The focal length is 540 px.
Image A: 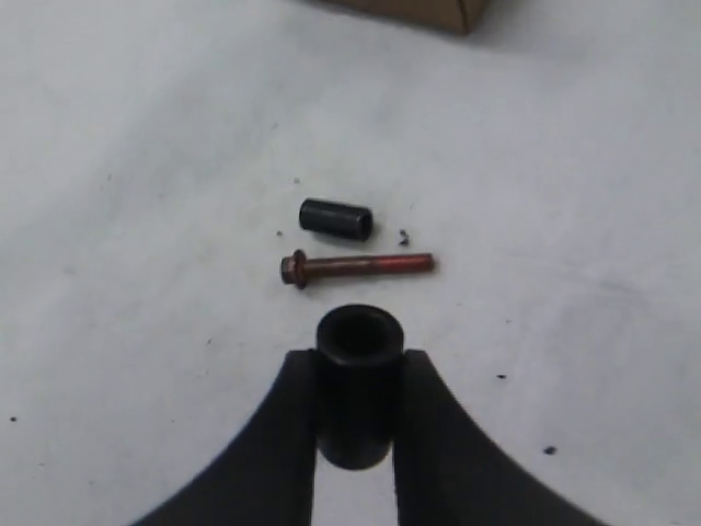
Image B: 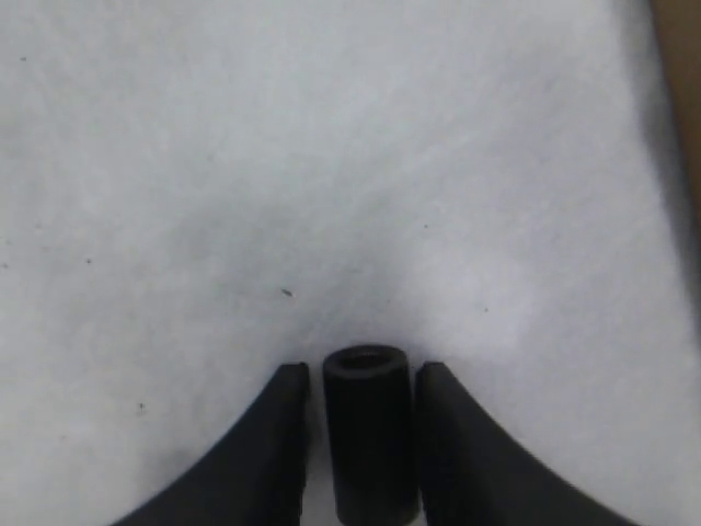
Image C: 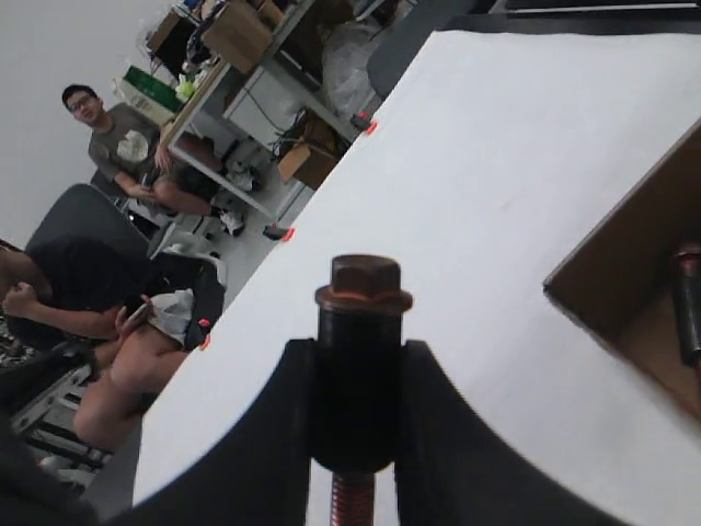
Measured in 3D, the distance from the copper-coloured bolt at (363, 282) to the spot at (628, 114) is 28 centimetres.
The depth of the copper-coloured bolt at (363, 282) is 11 centimetres.
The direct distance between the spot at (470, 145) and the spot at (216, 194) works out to 260 centimetres.
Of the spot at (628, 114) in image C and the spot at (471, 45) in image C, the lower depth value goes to the spot at (628, 114) in image C.
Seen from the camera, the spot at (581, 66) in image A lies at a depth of 26 centimetres.
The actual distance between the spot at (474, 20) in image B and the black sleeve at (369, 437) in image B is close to 9 centimetres.
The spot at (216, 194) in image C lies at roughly 290 centimetres from the camera.
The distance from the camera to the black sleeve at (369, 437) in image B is 11 centimetres.
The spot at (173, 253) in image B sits 11 centimetres from the camera.
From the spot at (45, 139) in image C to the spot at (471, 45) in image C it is 280 centimetres.
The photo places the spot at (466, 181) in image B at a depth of 11 centimetres.
